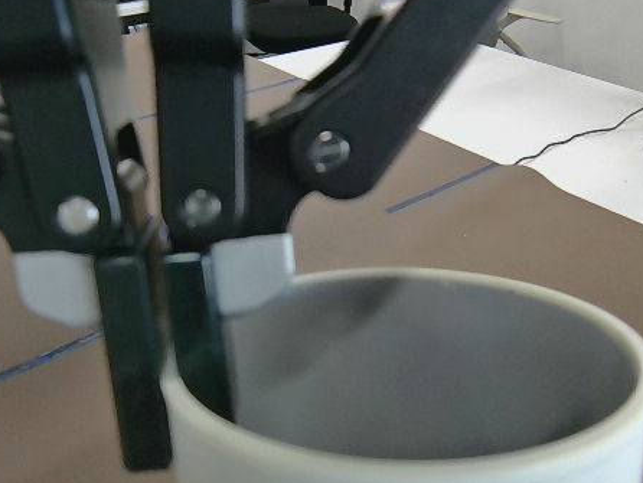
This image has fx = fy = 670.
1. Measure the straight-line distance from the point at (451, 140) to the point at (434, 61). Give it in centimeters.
About 105.9cm apart.
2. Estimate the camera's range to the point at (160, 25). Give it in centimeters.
Close to 9.7cm.
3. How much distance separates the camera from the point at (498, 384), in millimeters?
About 154mm from the camera.
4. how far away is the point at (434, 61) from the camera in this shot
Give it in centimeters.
9.9cm from the camera.
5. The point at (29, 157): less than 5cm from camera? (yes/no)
no
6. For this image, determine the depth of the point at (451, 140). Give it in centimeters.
Roughly 112.9cm from the viewpoint.
